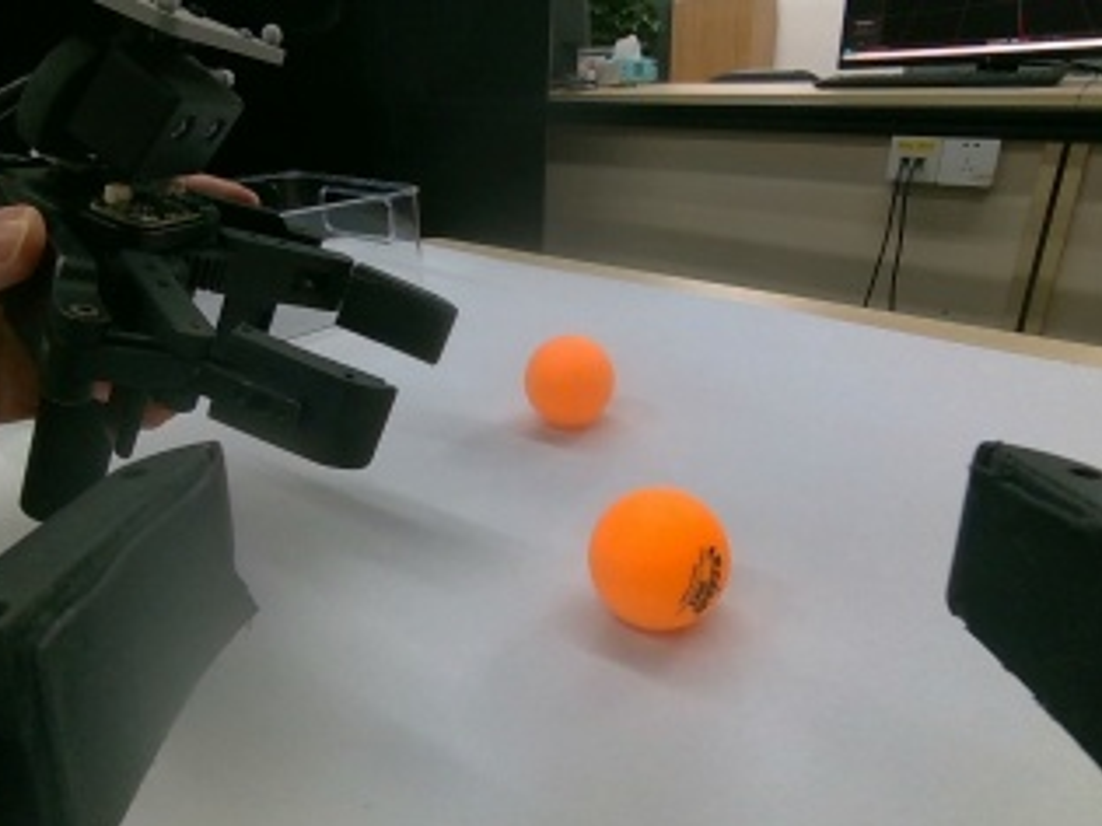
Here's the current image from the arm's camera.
Query: Is the orange ball at column 659, row 547's width under 2 inches? True or false?
Result: True
Query: What distance is there between the orange ball at column 659, row 547 and the socket at column 921, row 148 in inches?
Result: 55.6
Query: Depth reading at the socket at column 921, row 148 in inches?
Result: 52.5
